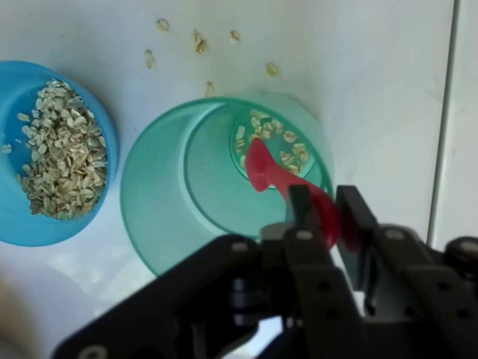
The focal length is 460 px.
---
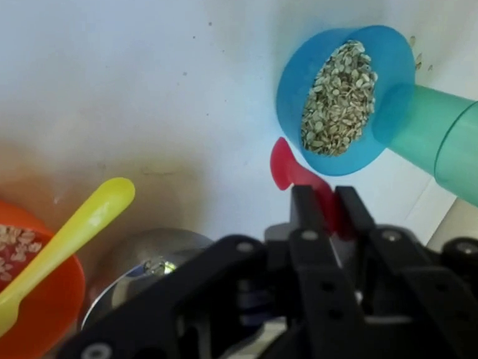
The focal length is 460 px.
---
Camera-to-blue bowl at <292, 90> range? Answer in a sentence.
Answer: The blue bowl at <292, 90> sits 333 mm from the camera.
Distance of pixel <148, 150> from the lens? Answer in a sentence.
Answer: Measured from the camera, pixel <148, 150> is 314 mm away.
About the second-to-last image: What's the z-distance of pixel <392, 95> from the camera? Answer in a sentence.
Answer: The picture puts pixel <392, 95> at a depth of 302 mm.
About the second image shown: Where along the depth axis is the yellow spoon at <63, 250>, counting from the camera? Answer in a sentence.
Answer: The yellow spoon at <63, 250> has a depth from the camera of 248 mm.
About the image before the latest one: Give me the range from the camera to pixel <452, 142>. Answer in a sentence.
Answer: From the lens, pixel <452, 142> is about 308 mm away.
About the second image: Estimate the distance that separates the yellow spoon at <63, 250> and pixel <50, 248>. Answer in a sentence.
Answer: The direct distance between the yellow spoon at <63, 250> and pixel <50, 248> works out to 6 mm.
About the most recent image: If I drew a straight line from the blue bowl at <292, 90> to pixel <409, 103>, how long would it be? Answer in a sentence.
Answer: The segment joining the blue bowl at <292, 90> and pixel <409, 103> has a length of 127 mm.
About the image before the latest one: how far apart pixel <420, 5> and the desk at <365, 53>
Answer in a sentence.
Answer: From pixel <420, 5> to the desk at <365, 53> it is 44 mm.
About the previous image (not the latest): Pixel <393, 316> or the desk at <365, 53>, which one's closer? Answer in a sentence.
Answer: The desk at <365, 53> and pixel <393, 316> differ in depth, and the closer of them is pixel <393, 316>.
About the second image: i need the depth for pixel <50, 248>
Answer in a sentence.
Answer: The estimated depth of pixel <50, 248> from the camera is 246 mm.
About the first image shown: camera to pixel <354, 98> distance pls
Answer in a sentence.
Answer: The z-distance from the camera to pixel <354, 98> is 305 mm.
